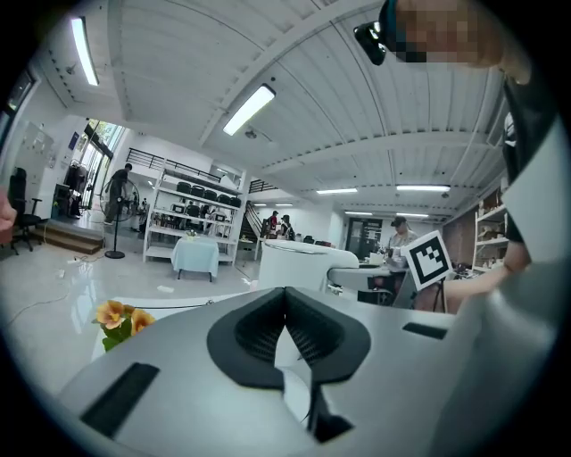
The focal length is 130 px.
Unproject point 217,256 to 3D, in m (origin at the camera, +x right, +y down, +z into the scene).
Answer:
(-1.066, 0.515, 1.995)

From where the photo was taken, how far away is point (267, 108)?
65.34 inches

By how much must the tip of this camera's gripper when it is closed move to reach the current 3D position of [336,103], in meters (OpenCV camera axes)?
(0.700, -1.669, 1.258)

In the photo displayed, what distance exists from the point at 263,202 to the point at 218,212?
272.8 centimetres

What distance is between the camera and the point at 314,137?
2.155m

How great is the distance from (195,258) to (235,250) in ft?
4.473

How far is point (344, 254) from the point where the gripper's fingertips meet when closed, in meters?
0.152

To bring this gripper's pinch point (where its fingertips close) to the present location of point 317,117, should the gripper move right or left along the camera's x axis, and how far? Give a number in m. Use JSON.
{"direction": "right", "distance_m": 0.497}

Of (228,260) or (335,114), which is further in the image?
(228,260)

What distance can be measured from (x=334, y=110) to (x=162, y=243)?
4462mm

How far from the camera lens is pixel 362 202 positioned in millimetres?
4441

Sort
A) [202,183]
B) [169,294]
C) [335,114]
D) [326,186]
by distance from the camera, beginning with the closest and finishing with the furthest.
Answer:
1. [169,294]
2. [335,114]
3. [202,183]
4. [326,186]

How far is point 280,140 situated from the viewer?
2440mm

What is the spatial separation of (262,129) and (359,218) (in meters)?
4.125

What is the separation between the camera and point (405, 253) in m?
0.164

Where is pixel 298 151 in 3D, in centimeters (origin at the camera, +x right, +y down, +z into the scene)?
(31.8, -160.0, 271.2)

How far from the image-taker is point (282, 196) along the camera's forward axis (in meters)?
4.877

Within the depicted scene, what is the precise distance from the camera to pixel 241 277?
2527 millimetres

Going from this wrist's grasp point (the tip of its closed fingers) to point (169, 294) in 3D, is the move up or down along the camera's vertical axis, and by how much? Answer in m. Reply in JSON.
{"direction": "down", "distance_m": 0.838}

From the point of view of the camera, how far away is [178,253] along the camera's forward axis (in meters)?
1.680

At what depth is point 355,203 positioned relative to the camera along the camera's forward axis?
4.631m

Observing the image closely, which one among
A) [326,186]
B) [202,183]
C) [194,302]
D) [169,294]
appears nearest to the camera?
[194,302]

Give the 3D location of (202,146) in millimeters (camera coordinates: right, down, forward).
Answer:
(-1945, -1873, 2686)

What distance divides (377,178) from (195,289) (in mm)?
4437

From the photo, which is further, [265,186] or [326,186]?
[265,186]

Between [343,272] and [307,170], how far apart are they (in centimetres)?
366.7

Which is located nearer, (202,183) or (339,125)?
(339,125)
